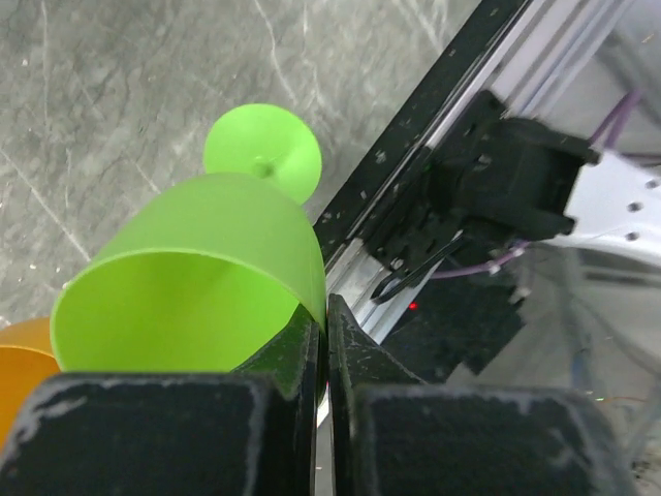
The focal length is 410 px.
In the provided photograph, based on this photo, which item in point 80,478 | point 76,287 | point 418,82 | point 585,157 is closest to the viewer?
point 80,478

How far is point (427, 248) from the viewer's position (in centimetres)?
39.4

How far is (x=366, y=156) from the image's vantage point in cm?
38.0

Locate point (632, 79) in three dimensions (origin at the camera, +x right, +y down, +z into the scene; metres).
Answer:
(0.356, -0.201, 0.470)

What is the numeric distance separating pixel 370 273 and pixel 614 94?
393 millimetres

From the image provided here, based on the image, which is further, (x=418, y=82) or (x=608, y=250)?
(x=418, y=82)

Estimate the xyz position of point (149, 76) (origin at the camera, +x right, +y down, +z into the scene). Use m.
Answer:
(-0.143, -0.138, 0.319)

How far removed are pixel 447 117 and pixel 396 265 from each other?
0.152 meters

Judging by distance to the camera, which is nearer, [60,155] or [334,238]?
[60,155]

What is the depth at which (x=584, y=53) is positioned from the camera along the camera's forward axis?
0.418 m

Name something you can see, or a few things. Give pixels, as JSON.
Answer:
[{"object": "green wine glass", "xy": [196, 258]}]

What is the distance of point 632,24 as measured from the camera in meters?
0.430

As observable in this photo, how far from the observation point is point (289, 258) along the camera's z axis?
0.117 m

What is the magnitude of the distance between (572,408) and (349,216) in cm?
36.1

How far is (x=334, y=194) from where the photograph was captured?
37.3 centimetres

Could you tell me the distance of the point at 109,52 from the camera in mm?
309

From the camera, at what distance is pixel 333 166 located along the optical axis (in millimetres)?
369

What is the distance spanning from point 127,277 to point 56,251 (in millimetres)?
235
